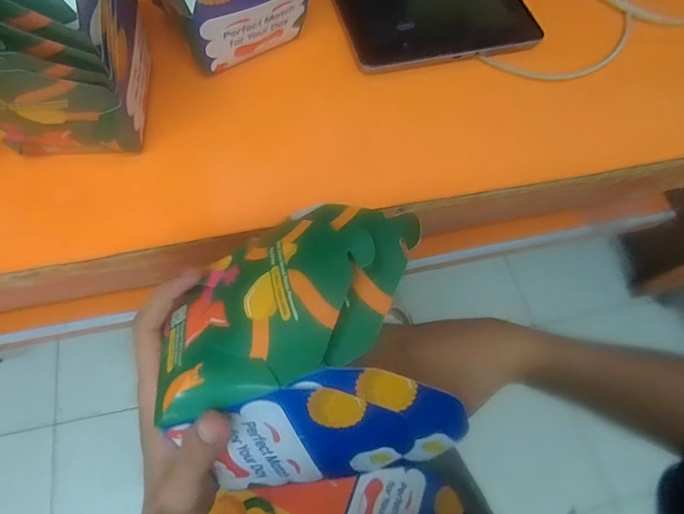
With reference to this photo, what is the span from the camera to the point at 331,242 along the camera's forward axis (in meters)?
0.224

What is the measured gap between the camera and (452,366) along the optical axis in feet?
0.790

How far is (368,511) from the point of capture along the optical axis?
0.444 m

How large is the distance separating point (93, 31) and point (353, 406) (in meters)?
0.217

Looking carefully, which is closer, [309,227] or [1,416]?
[309,227]

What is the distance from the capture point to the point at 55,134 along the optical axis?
261 millimetres

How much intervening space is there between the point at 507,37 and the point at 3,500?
3.948 feet

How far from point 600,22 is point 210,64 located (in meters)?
0.365

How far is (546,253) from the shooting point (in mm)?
1143

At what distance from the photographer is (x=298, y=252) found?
0.754ft

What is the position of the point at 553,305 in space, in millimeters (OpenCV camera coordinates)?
(512, 112, 1177)

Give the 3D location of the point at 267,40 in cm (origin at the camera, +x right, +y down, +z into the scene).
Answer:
(-6.0, -17.3, 33.1)

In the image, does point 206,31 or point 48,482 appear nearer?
point 206,31

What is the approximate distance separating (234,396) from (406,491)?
315mm

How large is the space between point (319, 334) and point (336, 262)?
0.035 m

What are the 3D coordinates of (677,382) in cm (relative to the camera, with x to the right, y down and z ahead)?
(20.5, 7.5, 31.0)

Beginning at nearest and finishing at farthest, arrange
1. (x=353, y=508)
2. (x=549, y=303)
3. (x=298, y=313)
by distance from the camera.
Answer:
1. (x=298, y=313)
2. (x=353, y=508)
3. (x=549, y=303)

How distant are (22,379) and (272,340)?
1007 millimetres

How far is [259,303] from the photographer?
220 mm

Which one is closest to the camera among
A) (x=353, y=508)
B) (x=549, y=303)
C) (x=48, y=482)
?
(x=353, y=508)

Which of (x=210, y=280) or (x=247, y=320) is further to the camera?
(x=210, y=280)

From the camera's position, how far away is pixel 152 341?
24.1cm

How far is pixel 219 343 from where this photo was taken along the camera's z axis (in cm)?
21.7
